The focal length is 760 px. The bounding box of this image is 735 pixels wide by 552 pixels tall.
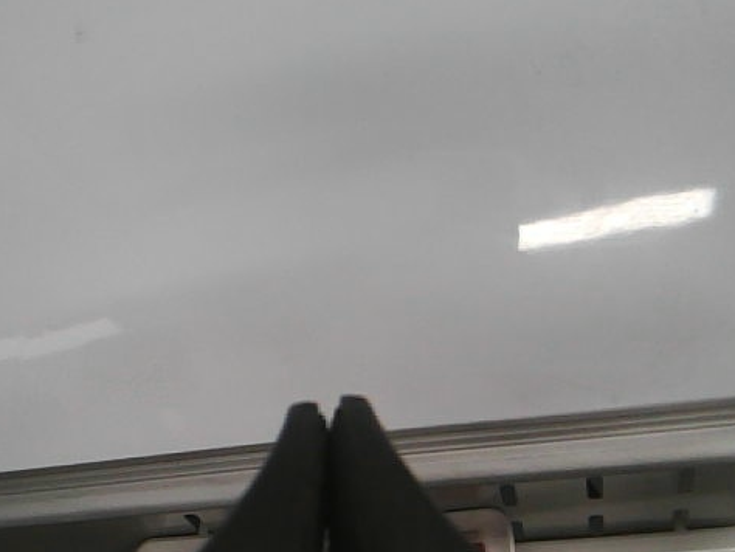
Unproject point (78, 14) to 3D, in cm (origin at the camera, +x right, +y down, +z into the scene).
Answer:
(-10.1, -9.1, 26.0)

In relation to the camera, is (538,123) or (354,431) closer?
(354,431)

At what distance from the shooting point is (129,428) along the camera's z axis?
0.275 metres

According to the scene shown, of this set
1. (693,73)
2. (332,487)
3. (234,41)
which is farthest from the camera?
(234,41)

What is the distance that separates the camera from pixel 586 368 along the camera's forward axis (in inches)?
9.73

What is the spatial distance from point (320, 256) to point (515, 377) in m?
0.076

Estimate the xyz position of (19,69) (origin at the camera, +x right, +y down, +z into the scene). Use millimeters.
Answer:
(-124, -74, 265)

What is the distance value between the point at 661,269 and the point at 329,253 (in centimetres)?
10.5

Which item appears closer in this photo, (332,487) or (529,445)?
(332,487)

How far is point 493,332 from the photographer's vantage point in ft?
0.822

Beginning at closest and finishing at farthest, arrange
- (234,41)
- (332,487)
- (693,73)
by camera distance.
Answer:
1. (332,487)
2. (693,73)
3. (234,41)

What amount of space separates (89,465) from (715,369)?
0.706ft

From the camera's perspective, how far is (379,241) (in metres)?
0.253

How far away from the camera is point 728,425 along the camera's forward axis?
0.785ft

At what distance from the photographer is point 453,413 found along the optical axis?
25.6 centimetres

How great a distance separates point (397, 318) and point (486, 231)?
1.61 inches

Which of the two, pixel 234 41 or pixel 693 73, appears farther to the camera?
pixel 234 41

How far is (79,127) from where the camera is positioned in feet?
0.865

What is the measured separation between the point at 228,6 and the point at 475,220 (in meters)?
0.109

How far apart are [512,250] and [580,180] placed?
30 millimetres

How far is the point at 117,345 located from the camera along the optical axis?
27.0 cm

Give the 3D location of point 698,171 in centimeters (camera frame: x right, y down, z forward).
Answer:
(10.0, -3.2, 23.5)

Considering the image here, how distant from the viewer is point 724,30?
22.9 cm
